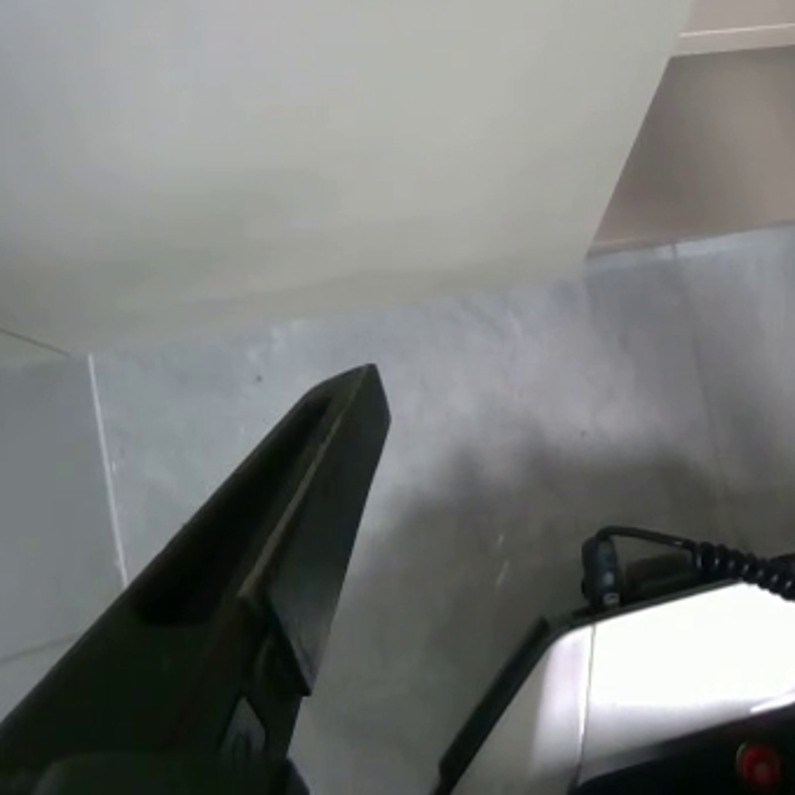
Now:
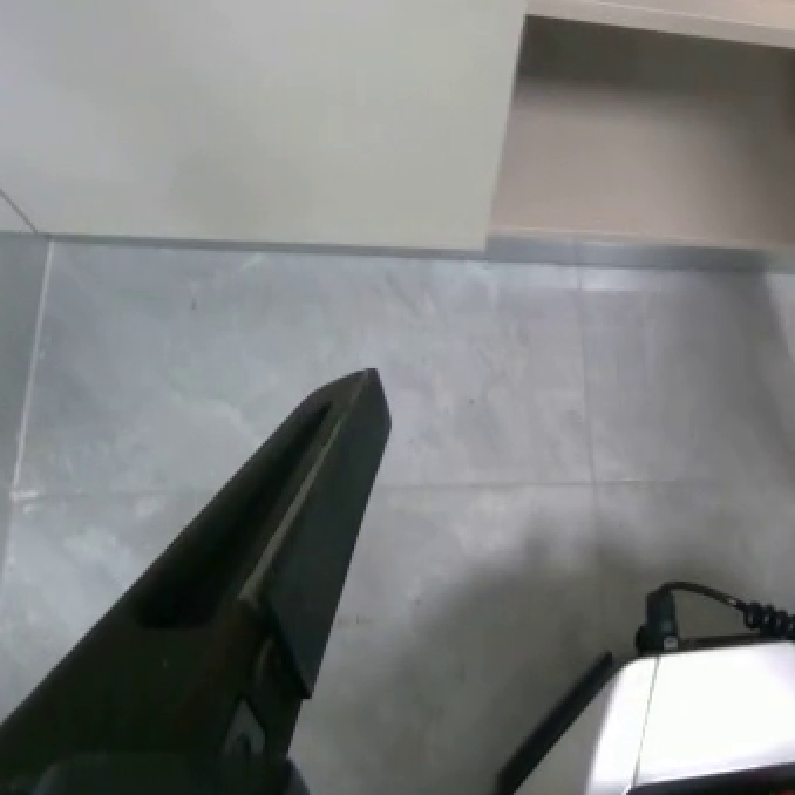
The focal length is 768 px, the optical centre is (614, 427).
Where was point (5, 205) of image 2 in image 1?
[25, 343]
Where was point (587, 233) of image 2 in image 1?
[699, 232]
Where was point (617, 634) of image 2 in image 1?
hidden
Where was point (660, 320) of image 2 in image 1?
[775, 291]
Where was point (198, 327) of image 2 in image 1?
[269, 401]
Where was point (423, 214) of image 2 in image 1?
[508, 256]
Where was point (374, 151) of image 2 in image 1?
[453, 224]
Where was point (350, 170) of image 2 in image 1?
[424, 243]
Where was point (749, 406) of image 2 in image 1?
out of view
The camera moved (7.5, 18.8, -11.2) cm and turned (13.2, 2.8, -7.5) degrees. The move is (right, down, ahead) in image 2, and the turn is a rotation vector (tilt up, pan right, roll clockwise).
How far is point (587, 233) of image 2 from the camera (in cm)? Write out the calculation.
Same point in image 1: (699, 232)
Lens distortion: small
Corrected for the turn = (699, 232) rotated by (-13.2, -2.8, 7.5) degrees = (672, 423)
Parallax in y = 423 - 233 = 190 px
Pixels from centre = 423 - 427 = -4 px
Depth = (focal length * move down - pixels from centre * move ahead) / parallax = (768 * 18.8 - (-4) * (-11.2)) / 190 = (14438.4 - 44.8) / 190 = 14393.6 / 190 = 75.8 cm
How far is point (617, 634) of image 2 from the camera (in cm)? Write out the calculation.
Same point in image 1: hidden, so can't triangulate
Depth ~ 77.8 cm
